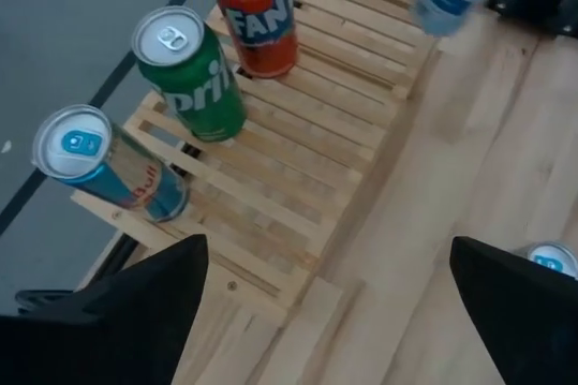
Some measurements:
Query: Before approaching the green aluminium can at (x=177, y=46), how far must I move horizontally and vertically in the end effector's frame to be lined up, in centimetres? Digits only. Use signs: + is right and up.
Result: -10.4, 7.1
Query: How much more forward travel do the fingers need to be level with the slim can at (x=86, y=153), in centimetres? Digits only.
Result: 11.6
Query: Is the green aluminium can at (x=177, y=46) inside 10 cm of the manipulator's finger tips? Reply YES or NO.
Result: NO
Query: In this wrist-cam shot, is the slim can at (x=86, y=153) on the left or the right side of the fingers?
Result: left
